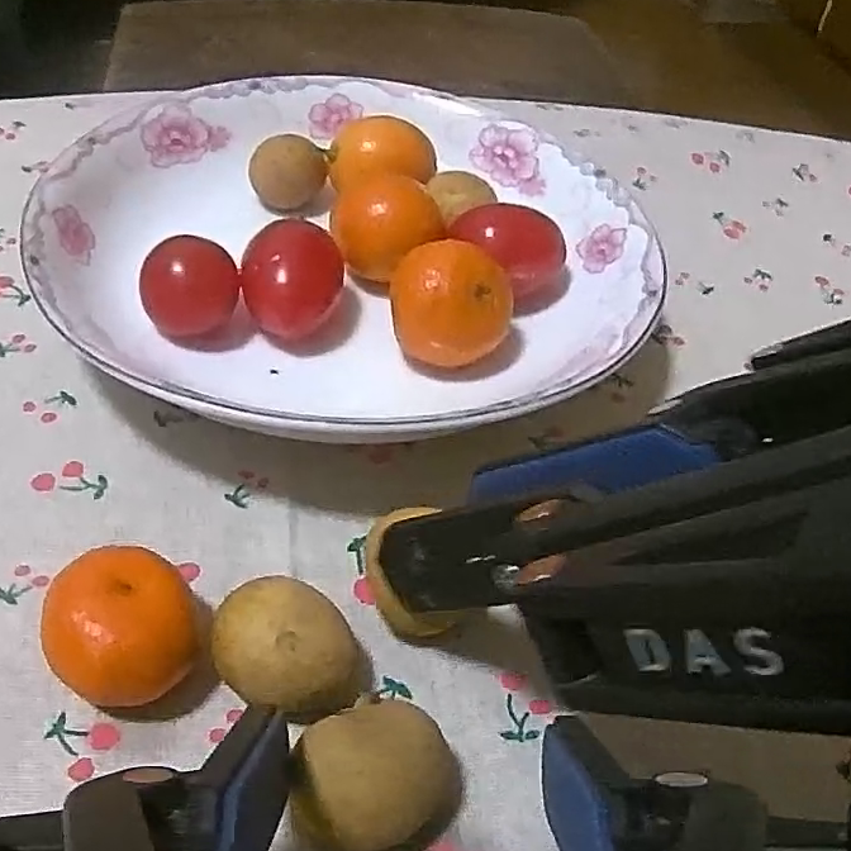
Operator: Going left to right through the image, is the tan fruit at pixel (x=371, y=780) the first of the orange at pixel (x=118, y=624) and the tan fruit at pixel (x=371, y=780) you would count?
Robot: no
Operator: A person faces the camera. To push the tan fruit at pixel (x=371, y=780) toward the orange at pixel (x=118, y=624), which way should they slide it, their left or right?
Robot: right
